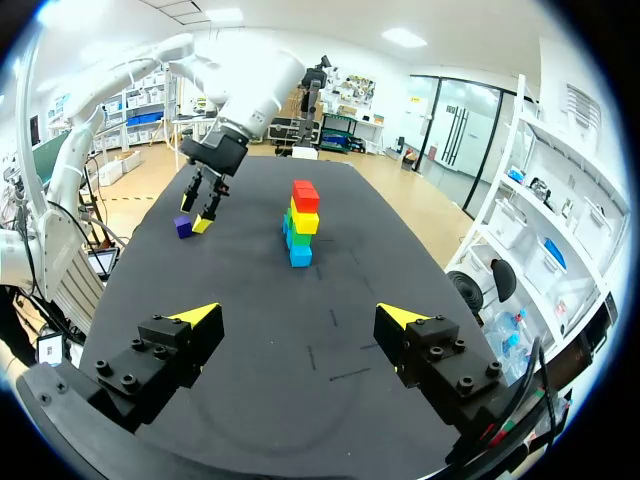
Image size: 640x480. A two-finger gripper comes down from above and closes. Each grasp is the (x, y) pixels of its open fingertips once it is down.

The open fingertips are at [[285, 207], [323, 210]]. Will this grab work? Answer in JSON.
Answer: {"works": true}

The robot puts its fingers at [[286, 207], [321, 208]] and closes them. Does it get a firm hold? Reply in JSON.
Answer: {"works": true}

